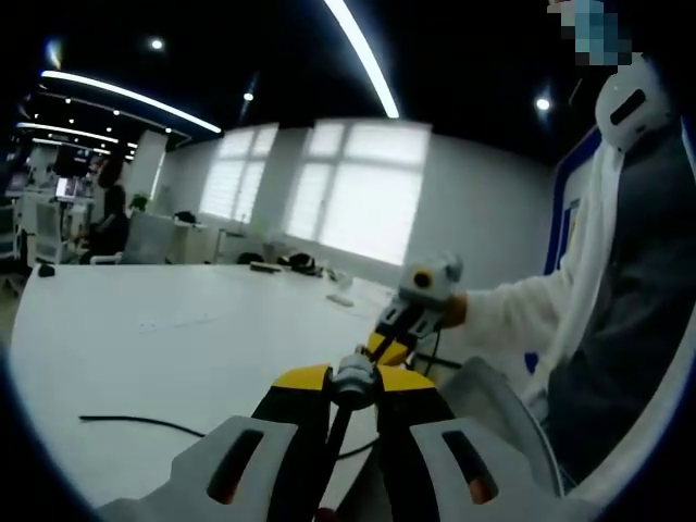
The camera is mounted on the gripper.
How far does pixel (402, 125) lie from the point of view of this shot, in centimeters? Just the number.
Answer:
240.1
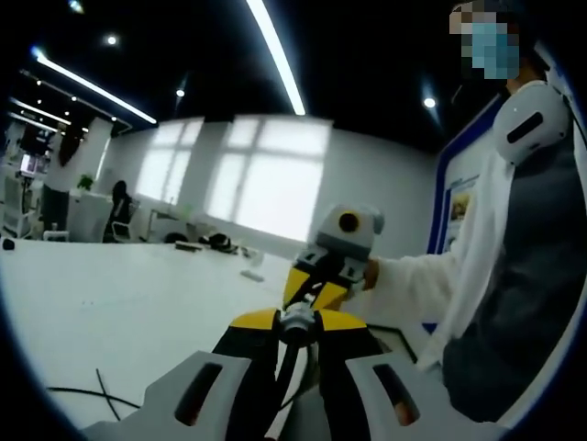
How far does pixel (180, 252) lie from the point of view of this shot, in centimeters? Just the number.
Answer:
118.2
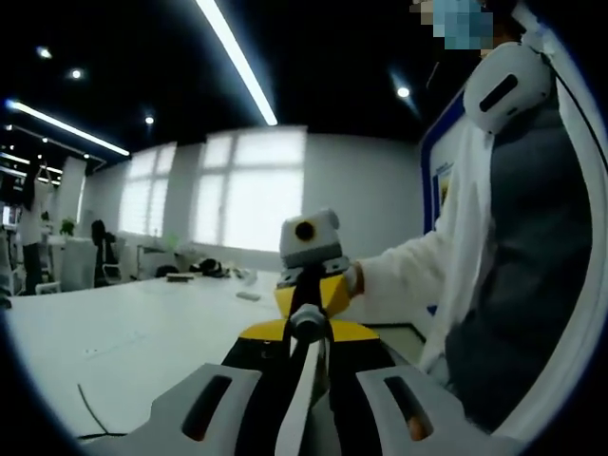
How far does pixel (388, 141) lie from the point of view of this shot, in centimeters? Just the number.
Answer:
243.9
